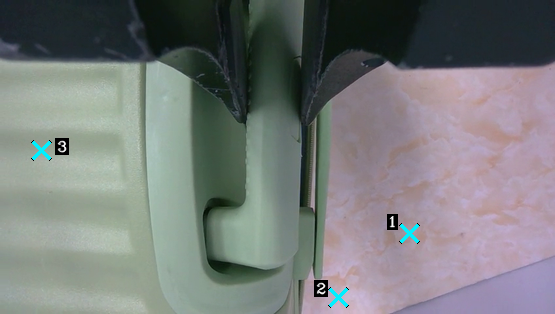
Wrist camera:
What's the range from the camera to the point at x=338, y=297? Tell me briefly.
The point at x=338, y=297 sits about 361 mm away.
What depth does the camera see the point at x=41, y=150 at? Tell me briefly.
164 mm, roughly.
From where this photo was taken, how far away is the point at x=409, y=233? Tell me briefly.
I'd say 347 mm.
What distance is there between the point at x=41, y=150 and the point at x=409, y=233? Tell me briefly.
I'd say 368 mm.
